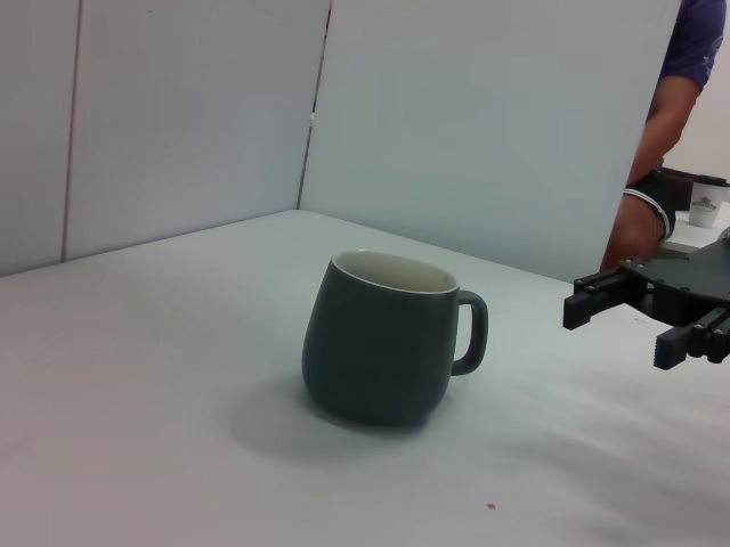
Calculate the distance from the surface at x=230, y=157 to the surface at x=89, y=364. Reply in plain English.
The distance separating the surface at x=230, y=157 and the surface at x=89, y=364 is roughly 0.37 meters.
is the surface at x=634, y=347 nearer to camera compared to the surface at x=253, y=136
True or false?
True
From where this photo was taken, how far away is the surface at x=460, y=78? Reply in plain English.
The surface at x=460, y=78 sits 0.83 meters from the camera.
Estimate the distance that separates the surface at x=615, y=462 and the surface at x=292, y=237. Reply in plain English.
The distance separating the surface at x=615, y=462 and the surface at x=292, y=237 is roughly 0.46 meters.
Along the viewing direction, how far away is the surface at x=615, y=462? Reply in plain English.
The distance between the camera and the surface at x=615, y=462 comes out to 0.42 meters.
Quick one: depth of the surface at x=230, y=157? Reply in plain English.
The camera sees the surface at x=230, y=157 at a depth of 0.75 meters.
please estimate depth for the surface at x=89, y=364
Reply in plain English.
The camera sees the surface at x=89, y=364 at a depth of 0.42 meters.
